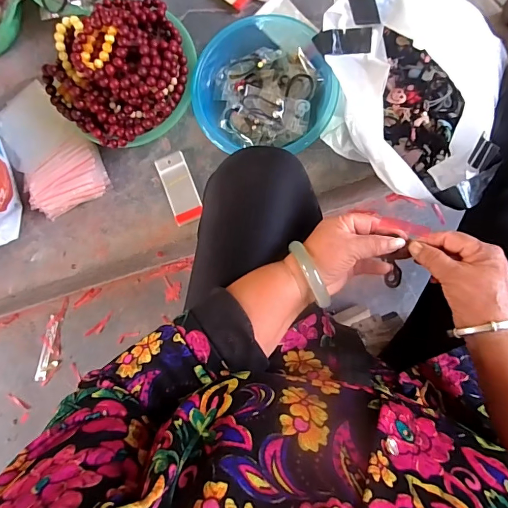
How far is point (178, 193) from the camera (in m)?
0.69
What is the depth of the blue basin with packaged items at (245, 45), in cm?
64.7
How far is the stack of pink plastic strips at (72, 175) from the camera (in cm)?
68.4
